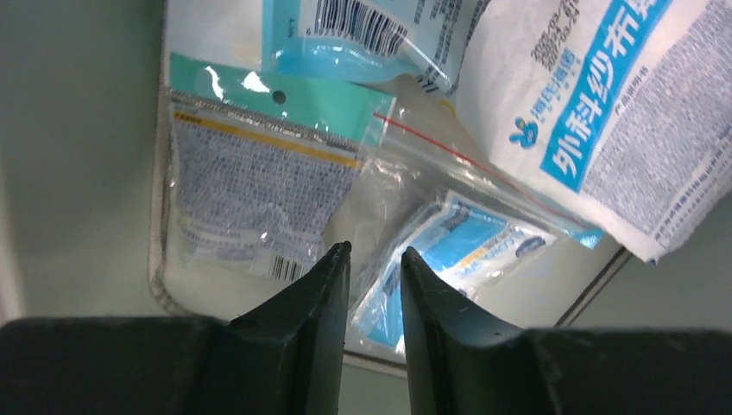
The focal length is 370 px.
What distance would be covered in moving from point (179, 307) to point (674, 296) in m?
0.224

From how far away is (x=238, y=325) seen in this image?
72mm

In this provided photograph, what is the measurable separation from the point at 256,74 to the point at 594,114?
0.342ft

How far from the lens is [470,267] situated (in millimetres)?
162

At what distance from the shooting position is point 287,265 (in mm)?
160

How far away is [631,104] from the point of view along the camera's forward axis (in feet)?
0.346

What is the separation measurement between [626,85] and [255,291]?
0.559ft

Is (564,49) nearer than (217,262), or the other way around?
(564,49)

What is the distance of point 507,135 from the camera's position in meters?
0.098

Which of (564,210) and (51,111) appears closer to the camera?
(51,111)

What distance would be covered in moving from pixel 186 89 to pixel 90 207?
0.049 metres

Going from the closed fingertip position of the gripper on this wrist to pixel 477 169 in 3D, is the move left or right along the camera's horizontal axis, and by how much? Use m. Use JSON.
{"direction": "right", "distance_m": 0.040}

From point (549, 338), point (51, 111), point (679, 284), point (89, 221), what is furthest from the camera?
point (679, 284)

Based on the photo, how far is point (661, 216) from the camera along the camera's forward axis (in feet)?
0.391

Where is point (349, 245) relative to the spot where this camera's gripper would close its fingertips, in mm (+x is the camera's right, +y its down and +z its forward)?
(-9, -4, 4)

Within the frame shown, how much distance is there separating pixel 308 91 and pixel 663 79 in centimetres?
10.7

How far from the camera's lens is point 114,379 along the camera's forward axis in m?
0.031

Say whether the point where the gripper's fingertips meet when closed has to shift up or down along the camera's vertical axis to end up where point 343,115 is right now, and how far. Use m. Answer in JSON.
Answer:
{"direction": "up", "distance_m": 0.052}

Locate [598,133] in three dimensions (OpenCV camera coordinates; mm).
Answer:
(64, -21, 105)

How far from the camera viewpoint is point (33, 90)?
83 millimetres

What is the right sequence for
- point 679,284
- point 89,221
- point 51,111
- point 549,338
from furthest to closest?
point 679,284 → point 89,221 → point 51,111 → point 549,338

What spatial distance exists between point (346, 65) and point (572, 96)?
63 mm

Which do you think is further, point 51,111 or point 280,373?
point 51,111

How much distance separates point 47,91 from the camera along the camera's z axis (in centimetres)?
8.7

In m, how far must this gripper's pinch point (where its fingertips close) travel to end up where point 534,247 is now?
0.066

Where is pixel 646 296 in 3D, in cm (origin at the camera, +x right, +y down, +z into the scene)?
(11.3, 3.7, 15.3)

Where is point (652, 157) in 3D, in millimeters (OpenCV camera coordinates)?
(85, -15, 112)
